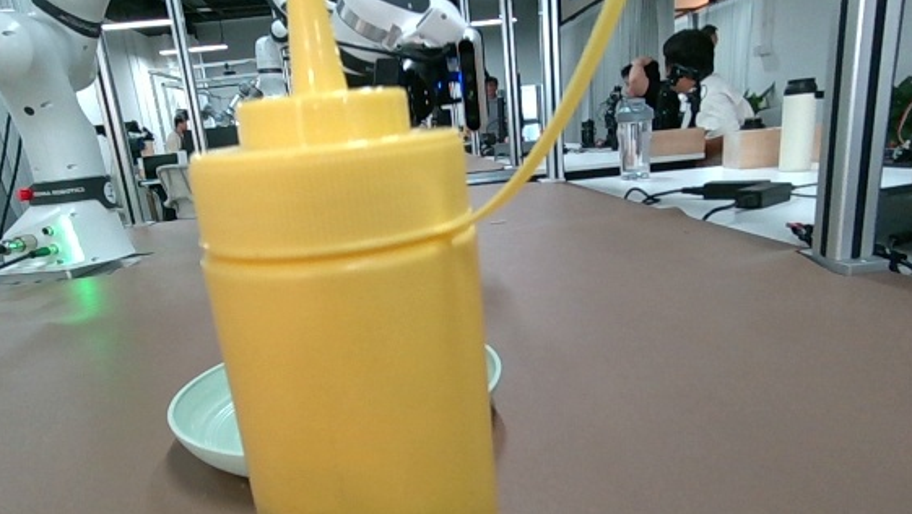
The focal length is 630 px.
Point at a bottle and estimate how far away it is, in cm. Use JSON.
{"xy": [345, 291], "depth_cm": 12.1}
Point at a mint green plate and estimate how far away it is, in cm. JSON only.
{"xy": [200, 415], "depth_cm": 37.7}
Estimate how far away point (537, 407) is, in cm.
37.7
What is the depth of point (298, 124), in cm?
11.8
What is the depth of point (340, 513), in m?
0.138
